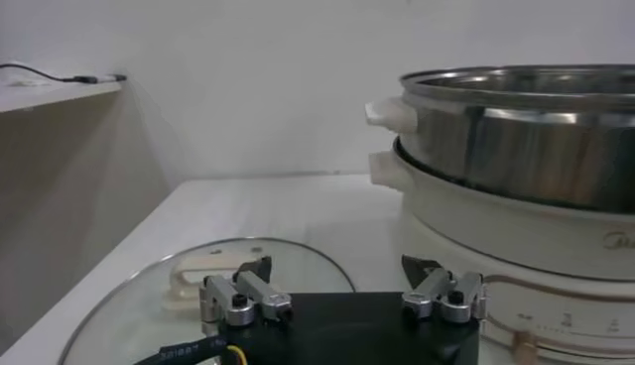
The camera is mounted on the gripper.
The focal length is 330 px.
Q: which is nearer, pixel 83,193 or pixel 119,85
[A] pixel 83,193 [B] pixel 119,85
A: B
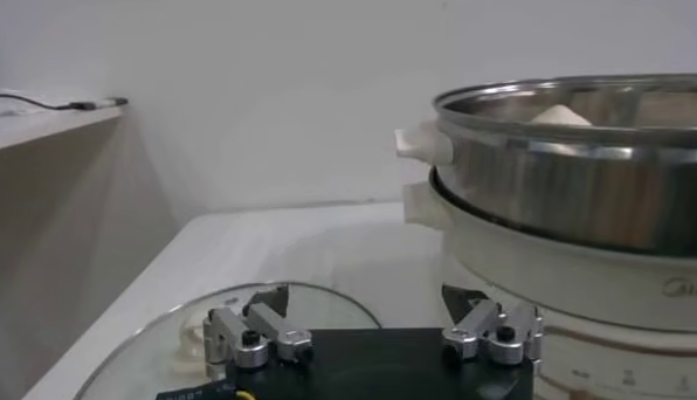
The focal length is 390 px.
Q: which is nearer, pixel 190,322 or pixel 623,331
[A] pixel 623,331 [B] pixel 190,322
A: A
